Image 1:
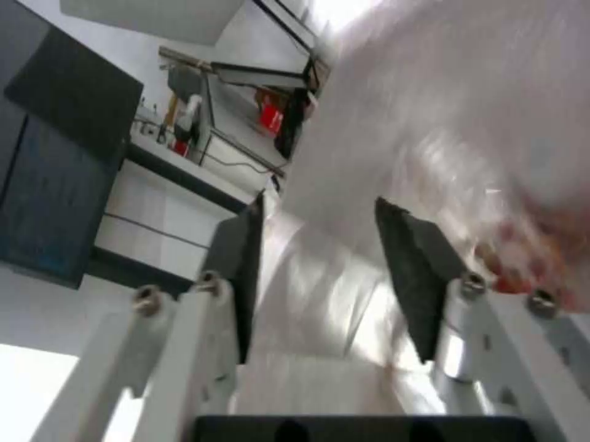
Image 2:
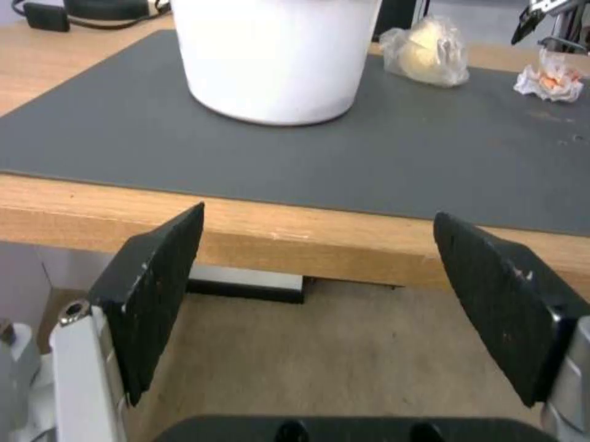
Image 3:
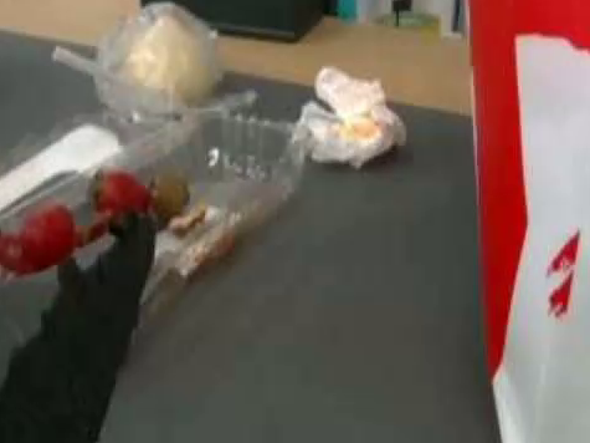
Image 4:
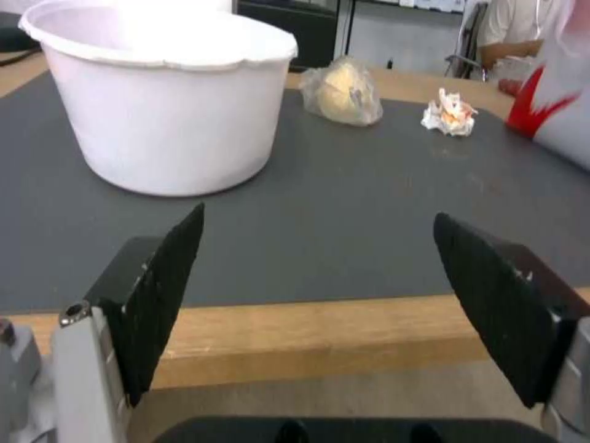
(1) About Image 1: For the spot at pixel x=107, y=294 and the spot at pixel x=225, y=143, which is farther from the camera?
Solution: the spot at pixel x=225, y=143
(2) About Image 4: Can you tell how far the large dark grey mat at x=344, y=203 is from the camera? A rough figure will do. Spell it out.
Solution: two hundred ninety millimetres
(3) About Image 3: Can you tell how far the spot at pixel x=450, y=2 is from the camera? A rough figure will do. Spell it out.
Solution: one thousand nine hundred ninety-three millimetres
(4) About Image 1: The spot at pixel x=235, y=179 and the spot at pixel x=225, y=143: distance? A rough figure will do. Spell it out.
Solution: one hundred ninety-eight millimetres
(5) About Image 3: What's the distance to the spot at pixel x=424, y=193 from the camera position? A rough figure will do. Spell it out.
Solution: four hundred twenty-six millimetres
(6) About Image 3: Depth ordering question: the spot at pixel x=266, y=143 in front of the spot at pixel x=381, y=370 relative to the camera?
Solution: no
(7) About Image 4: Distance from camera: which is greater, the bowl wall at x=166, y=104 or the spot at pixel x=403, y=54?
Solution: the spot at pixel x=403, y=54
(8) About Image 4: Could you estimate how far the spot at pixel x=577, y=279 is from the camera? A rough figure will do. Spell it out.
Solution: two hundred fifty-three millimetres
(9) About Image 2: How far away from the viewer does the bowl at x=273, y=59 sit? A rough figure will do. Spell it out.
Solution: two hundred thirty-seven millimetres
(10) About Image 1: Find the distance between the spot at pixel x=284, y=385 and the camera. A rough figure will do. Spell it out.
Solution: two hundred eighty millimetres
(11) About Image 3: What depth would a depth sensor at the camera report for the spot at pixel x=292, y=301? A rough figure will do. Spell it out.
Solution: three hundred thirty-two millimetres
